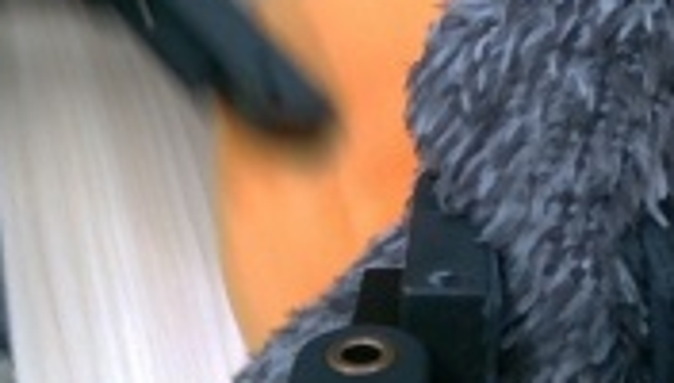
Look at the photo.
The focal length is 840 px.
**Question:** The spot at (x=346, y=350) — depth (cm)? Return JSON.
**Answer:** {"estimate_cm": 7.0}

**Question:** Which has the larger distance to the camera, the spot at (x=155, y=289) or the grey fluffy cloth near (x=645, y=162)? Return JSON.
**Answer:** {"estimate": "spot at (x=155, y=289)"}

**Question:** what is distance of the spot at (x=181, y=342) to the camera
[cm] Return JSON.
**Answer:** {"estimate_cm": 22.8}

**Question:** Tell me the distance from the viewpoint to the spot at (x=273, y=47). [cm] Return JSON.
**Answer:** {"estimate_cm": 14.4}

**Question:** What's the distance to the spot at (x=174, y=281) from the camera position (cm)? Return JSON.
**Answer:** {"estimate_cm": 24.0}

